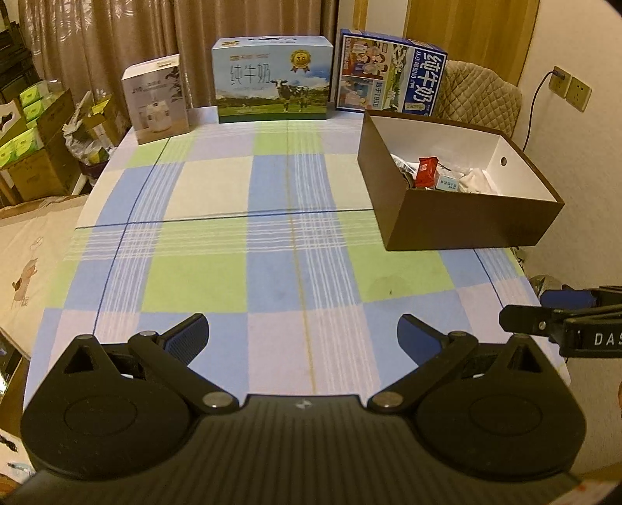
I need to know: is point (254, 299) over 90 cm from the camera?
no
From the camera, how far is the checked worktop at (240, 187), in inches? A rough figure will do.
20 in
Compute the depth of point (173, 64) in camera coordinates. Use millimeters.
489 mm
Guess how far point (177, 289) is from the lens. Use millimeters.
362 mm
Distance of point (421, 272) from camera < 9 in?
no
